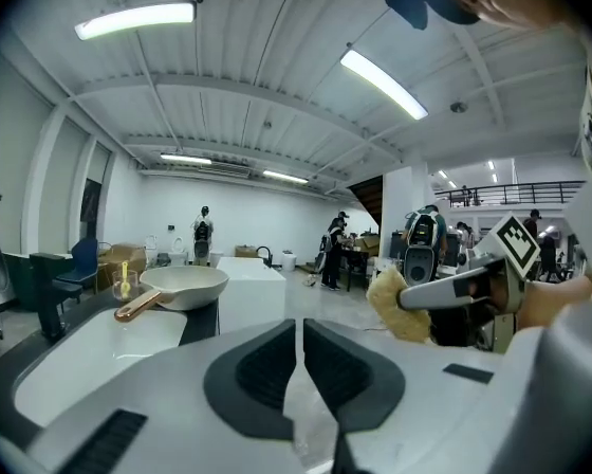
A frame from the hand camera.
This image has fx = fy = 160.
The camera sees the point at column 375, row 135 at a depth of 2.2m.
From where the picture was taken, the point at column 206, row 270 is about 0.6m away.
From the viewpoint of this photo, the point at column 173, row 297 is 0.3m away.
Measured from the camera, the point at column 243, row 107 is 2.0m away.
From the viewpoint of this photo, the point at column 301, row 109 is 1.9m away.
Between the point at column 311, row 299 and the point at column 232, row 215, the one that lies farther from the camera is the point at column 232, row 215.
